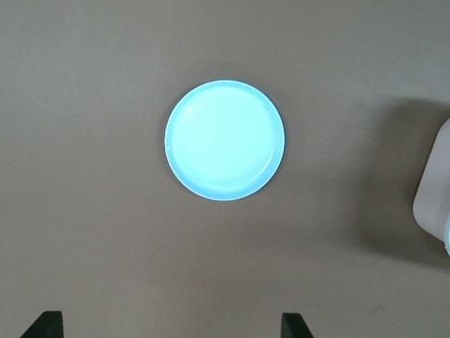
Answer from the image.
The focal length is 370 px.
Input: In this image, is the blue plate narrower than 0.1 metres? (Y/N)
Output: N
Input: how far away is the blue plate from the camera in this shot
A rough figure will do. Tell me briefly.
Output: 0.59 metres from the camera.
